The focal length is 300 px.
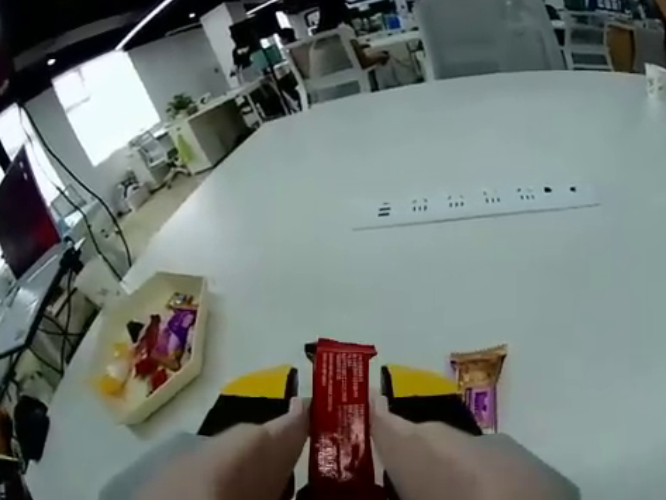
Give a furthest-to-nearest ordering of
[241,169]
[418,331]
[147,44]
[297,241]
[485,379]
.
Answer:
[147,44], [241,169], [297,241], [418,331], [485,379]

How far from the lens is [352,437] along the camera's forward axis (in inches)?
3.44

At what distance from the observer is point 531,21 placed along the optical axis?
53.9 cm

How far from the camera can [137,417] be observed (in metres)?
0.210

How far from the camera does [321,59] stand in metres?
1.666

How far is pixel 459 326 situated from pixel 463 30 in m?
0.847

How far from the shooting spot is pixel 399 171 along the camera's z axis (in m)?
0.406

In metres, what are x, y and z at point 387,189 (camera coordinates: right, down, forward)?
(0.072, -0.079, 0.381)

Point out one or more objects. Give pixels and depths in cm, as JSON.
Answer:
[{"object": "white power strip", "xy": [476, 206], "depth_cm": 29.8}, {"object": "purple packet", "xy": [478, 386], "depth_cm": 15.8}, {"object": "red snack packet", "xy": [342, 435], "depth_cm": 8.8}, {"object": "tray", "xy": [197, 344], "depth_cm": 25.5}]

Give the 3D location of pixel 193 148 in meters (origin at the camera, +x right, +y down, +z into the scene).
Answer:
(-1.789, -1.262, 3.342)

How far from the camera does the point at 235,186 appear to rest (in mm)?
586

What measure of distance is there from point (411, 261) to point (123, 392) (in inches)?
14.01

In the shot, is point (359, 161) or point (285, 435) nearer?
point (285, 435)

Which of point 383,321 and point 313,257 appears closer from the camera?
point 383,321

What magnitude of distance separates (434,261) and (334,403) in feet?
0.652

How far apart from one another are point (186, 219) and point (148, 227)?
295.3 centimetres

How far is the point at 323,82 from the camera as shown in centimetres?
177.0

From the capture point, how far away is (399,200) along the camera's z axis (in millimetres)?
354
